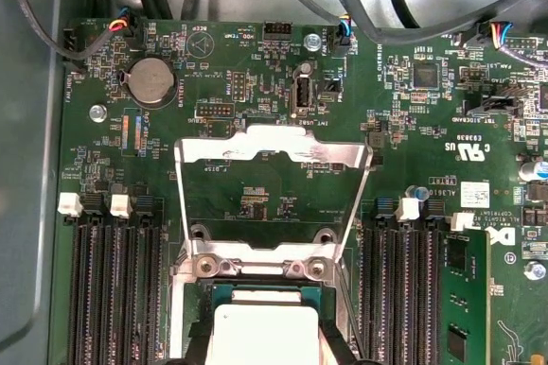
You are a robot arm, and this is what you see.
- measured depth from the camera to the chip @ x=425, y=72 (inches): 7
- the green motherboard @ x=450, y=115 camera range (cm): 17
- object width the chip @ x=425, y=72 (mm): 11
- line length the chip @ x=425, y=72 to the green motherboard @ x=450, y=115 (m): 0.02
